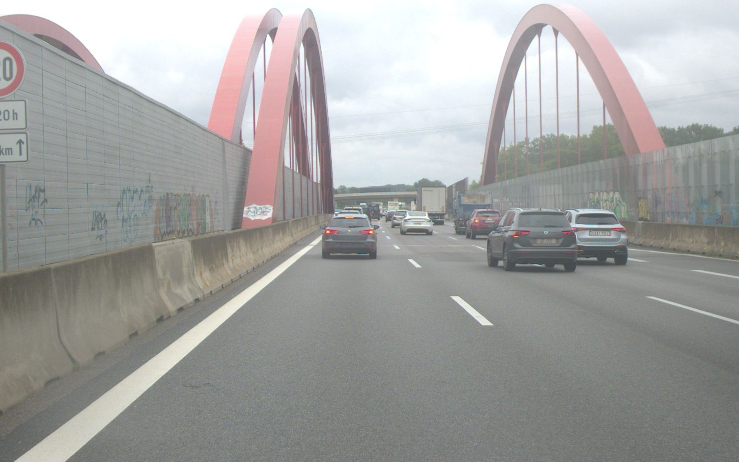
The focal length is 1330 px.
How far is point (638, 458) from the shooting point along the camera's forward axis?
27.3 feet

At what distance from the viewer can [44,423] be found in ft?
31.2

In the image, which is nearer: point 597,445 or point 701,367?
point 597,445

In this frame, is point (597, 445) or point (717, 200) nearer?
point (597, 445)

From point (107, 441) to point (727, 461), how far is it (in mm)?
3995

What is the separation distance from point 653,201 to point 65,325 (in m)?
53.1

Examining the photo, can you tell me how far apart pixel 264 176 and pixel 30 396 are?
178 feet

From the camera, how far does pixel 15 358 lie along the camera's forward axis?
10436mm

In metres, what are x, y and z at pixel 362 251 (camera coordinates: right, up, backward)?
(-0.21, -0.63, -40.05)

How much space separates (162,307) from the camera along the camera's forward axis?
57.0 ft

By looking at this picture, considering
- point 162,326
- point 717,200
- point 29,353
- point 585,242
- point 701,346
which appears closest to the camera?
point 29,353

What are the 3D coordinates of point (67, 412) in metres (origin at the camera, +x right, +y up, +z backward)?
(-2.25, -1.34, -9.95)

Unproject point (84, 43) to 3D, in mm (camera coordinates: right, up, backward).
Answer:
(-3738, 2441, -17489)

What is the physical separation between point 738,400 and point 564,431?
7.48 feet

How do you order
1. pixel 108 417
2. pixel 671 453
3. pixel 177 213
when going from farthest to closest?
pixel 177 213, pixel 108 417, pixel 671 453

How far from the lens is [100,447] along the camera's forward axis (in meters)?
8.51

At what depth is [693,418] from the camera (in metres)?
9.98

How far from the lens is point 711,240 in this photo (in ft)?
159

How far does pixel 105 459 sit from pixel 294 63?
231 feet

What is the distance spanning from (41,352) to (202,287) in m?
10.1

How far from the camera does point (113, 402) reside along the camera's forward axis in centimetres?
1054

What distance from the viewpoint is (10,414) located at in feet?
31.7

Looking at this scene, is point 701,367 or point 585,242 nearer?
point 701,367
